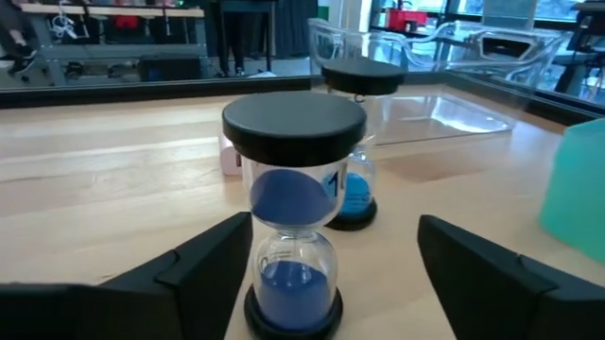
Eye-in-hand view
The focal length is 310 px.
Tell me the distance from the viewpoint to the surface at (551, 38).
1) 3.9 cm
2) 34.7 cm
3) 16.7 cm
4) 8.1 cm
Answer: 2)
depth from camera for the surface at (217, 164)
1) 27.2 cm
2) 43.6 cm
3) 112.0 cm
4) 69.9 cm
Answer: 1)
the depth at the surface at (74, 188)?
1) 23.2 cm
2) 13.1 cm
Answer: 1)
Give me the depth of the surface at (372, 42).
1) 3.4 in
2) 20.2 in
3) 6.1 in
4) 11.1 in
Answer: 4)
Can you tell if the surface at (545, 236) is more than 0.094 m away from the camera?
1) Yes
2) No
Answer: 1)
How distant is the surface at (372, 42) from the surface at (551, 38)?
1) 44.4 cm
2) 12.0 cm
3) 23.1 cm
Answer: 3)
